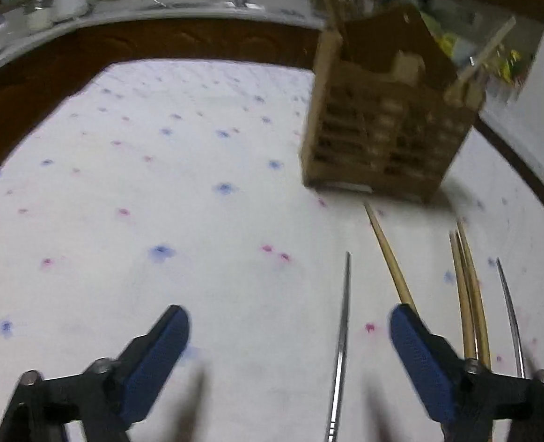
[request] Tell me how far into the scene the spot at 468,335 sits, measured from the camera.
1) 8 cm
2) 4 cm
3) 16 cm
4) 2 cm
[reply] 3
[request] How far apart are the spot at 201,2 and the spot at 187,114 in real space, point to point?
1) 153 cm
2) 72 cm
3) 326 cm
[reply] 1
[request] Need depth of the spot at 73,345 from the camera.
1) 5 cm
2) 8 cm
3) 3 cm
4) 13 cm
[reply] 4
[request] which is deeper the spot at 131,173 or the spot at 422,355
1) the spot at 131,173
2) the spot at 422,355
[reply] 1
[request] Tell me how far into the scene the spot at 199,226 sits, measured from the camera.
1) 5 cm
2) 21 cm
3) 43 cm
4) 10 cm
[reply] 2
